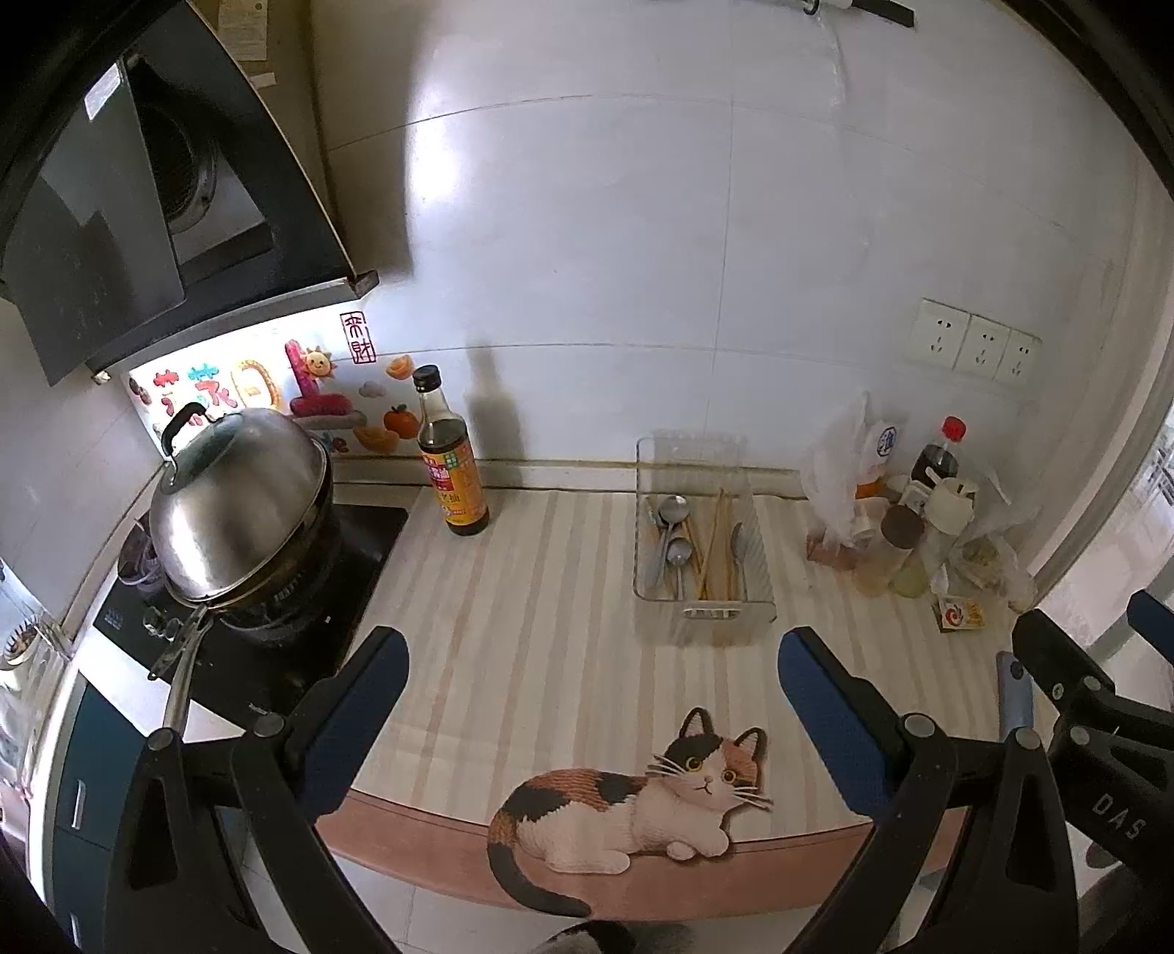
more distant of the steel pot near (246,488) / the spoon near (679,555)	The spoon
depth to the sauce bottle near (446,448)	49.0 cm
the sauce bottle near (446,448) width across	5.8 cm
